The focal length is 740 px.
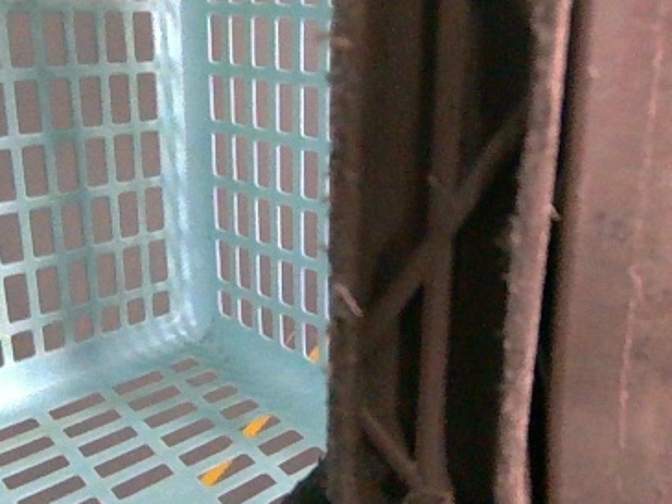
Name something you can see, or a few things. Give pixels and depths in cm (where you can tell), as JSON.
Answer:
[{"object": "teal basket", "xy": [24, 144], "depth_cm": 31.3}, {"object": "brown handle", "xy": [614, 217]}]

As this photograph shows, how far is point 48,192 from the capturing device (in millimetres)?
325

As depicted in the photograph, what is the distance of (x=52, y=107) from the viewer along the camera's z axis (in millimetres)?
315

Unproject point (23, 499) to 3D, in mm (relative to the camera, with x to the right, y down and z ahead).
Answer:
(-118, 94, 290)

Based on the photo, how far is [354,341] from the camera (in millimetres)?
81

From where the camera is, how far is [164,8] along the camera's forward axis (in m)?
0.331

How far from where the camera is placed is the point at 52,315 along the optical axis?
344mm

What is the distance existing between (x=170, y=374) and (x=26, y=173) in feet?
0.373

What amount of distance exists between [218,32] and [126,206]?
0.092 meters

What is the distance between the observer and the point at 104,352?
36.2cm

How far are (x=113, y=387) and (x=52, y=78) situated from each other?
5.59 inches

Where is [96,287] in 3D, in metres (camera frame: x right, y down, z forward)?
(-0.111, 0.016, 0.353)

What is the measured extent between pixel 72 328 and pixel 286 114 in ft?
0.470

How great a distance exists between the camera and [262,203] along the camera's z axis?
1.103 feet

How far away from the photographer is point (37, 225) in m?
0.326
